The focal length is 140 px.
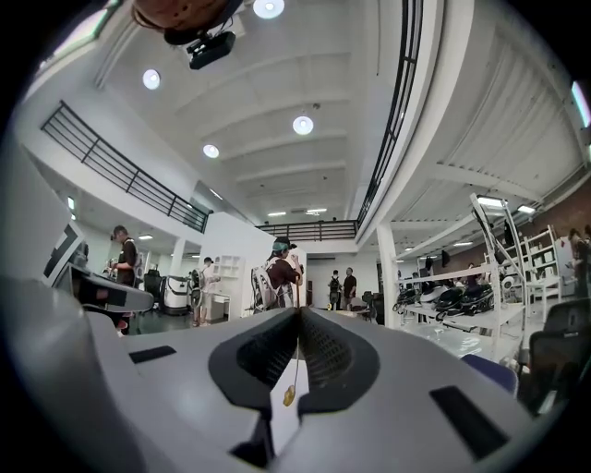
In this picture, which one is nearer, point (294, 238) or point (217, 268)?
point (217, 268)

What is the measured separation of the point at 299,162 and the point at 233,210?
5579 mm

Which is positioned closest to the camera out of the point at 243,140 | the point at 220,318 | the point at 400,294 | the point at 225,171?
the point at 400,294

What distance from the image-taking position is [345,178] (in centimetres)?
755.8

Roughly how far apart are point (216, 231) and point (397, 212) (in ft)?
20.55

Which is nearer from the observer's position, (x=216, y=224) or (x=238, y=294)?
(x=238, y=294)

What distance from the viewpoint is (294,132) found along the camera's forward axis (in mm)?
5193

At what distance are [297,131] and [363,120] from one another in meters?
2.60

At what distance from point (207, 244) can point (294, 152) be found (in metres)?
5.79

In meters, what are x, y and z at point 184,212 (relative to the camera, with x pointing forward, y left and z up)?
(4.763, 4.707, 0.997)

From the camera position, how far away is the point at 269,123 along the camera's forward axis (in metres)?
4.75

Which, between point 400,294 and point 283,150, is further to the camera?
point 283,150

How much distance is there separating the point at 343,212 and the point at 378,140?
6337 millimetres

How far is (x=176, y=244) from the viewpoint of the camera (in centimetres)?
438.9

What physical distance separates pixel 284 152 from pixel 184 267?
30.865ft

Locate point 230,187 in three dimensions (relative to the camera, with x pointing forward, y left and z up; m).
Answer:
(7.821, 4.202, 3.016)

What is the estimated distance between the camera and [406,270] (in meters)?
5.55

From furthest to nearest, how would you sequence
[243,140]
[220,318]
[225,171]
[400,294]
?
[225,171] → [243,140] → [220,318] → [400,294]

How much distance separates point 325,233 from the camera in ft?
21.84

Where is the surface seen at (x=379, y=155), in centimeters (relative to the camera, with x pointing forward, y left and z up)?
(314.8, -214.4, 218.9)

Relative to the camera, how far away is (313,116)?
4.50m

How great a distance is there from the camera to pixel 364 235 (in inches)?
188.26

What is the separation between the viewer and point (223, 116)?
4.22m
